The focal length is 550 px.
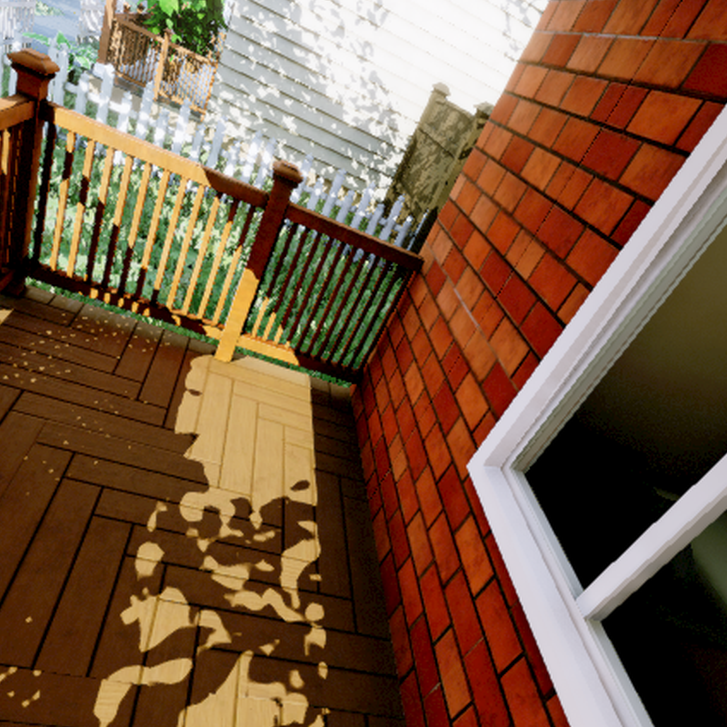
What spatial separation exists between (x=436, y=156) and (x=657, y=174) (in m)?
7.89

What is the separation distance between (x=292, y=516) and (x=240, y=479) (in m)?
0.28

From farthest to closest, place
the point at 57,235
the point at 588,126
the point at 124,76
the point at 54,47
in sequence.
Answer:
the point at 124,76 > the point at 54,47 > the point at 57,235 > the point at 588,126

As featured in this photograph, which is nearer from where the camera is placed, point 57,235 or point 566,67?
point 566,67

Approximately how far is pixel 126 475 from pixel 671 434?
348 cm

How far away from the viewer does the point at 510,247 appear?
7.01ft

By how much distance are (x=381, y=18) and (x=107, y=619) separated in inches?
402

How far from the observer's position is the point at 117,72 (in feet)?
31.3

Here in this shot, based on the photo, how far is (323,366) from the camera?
3172mm

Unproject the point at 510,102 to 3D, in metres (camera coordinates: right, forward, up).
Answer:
(0.64, 2.58, 1.14)

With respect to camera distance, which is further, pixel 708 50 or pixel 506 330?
pixel 506 330

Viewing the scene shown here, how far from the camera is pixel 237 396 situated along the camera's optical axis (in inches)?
112

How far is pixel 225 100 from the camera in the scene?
980 cm

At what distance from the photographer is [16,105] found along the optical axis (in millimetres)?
2183

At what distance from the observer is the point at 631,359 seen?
136 inches

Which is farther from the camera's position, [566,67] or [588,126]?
[566,67]

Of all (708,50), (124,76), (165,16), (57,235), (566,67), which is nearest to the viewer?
(708,50)

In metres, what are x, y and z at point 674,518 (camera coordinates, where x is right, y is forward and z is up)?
(0.64, 1.13, -0.32)

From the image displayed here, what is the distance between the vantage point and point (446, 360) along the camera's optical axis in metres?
2.31

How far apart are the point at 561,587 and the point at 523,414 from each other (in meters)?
0.52

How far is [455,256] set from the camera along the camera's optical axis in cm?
258

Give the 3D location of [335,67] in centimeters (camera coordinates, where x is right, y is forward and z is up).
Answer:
(-51, 977, 494)

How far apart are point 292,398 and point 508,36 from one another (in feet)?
30.5
